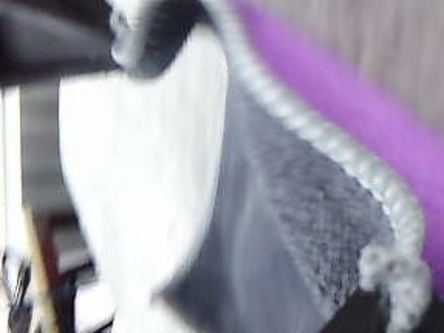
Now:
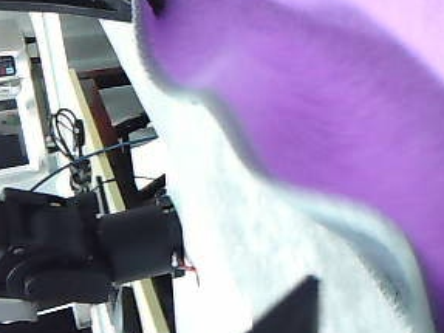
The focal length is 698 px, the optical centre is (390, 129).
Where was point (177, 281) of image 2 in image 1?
out of view
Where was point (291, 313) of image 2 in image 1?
on the gripper
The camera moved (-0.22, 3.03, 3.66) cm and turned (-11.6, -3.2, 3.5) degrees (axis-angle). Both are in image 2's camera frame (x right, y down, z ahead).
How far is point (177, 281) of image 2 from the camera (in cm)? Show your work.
Same point in image 1: out of view, so can't triangulate
Depth ≈ 66.7 cm
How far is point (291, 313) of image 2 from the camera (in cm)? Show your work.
Same point in image 1: it moves with the camera, so can't triangulate
Depth ≈ 10.7 cm
